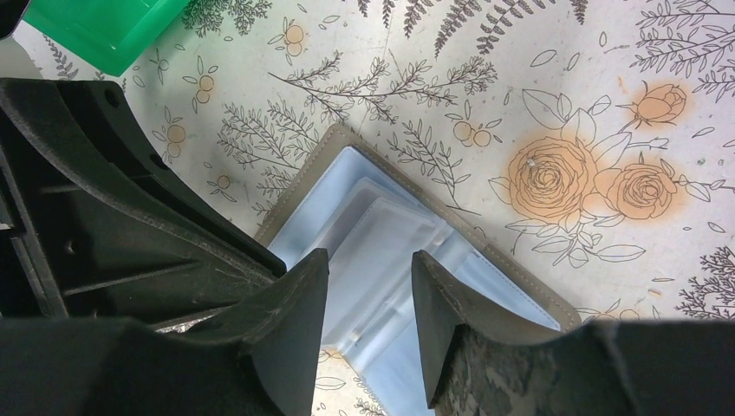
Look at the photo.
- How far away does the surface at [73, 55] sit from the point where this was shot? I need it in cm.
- 23.9 centimeters
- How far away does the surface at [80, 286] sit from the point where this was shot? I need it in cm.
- 14.1 centimeters
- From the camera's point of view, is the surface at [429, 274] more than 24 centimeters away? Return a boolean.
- false
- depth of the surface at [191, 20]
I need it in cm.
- 21.7 centimeters
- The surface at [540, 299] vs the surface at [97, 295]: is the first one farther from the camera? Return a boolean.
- true
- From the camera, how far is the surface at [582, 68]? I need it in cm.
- 17.4 centimeters
